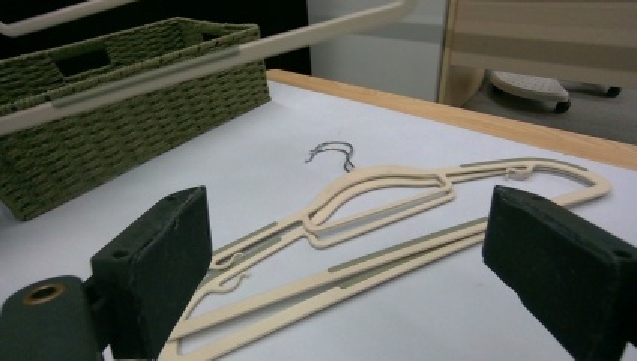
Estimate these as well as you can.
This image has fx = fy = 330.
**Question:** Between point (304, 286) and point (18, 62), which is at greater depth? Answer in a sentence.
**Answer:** Point (18, 62), it's more distant.

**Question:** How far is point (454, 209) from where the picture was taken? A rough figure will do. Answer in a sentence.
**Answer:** That's 310 mm.

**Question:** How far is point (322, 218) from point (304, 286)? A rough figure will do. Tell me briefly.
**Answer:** ~77 mm

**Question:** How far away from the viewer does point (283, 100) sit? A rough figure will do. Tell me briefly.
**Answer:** About 556 mm from the camera.

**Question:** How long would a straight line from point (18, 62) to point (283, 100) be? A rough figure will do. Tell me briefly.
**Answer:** About 411 mm.

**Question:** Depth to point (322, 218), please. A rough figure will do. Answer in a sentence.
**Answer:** The camera is 316 mm from point (322, 218).

